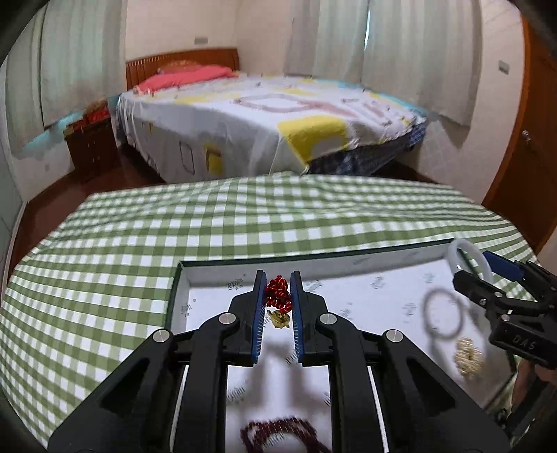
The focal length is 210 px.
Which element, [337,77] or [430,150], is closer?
[430,150]

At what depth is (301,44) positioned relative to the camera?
141.3 cm

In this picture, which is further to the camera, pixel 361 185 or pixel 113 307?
pixel 361 185

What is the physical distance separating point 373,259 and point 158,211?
11.10 inches

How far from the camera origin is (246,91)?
752 mm

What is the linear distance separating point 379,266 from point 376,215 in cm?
8.9

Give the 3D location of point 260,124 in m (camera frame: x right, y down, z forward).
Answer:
(-0.035, -0.195, 0.388)

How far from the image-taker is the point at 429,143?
1.23 meters

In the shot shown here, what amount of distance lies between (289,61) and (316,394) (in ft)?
7.35

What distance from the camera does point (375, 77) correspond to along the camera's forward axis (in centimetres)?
121.6

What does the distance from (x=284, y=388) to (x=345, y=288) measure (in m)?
0.12

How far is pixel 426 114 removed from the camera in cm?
111.6

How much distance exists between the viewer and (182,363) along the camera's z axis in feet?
0.20

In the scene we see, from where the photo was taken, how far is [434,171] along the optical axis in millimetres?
1306

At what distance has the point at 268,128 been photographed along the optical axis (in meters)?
0.38

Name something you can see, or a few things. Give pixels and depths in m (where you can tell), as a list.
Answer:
- bangle [456, 251]
- small gold pendant [279, 318]: 0.117 m
- dark red bead bracelet [279, 436]
- green checked tablecloth [104, 251]: 0.215 m
- white-lined tray [209, 275]: 0.198 m
- red knotted charm [277, 295]: 0.117 m

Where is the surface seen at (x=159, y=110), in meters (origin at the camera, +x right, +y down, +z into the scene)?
(-0.502, -0.481, 0.709)

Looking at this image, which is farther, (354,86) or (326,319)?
(354,86)
